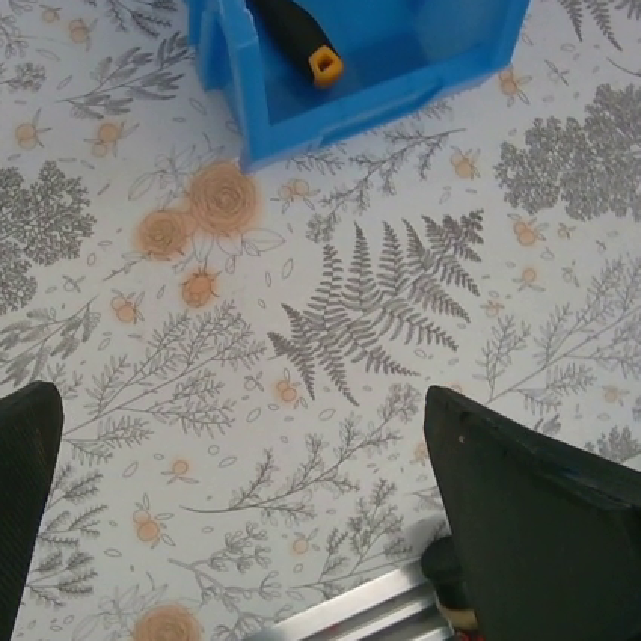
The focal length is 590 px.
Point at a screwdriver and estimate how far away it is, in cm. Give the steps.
Position in the image: (296, 33)
Edge pixels: (269, 32), (303, 9)
Size in pixels = √((303 - 269)² + (32 - 9)²) = 41 px
Physical size ≈ 2.2 cm
Depth = focal length × physical size / size in pixels = 590 × 2.2 / 41 = 31.7 cm
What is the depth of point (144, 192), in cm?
35.3
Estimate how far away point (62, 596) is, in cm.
35.1
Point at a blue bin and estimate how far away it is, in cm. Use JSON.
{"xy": [420, 30], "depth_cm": 36.3}
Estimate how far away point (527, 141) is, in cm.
37.6
